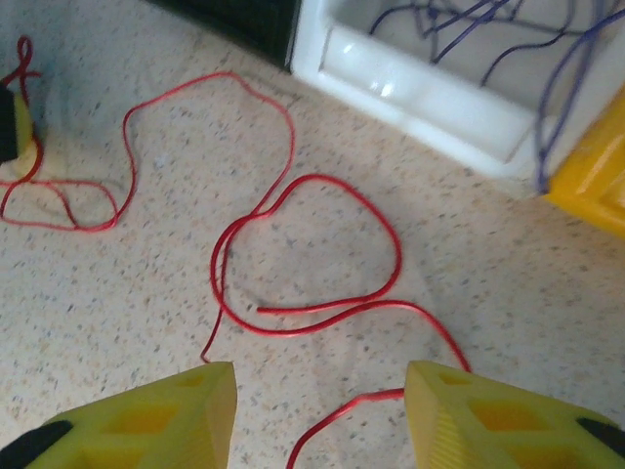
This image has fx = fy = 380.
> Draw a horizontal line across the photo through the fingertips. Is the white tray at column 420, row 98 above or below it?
above
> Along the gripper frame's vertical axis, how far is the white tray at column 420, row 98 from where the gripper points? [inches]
up by 2 inches
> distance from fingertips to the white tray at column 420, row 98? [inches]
5 inches
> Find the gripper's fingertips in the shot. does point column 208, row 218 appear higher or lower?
higher
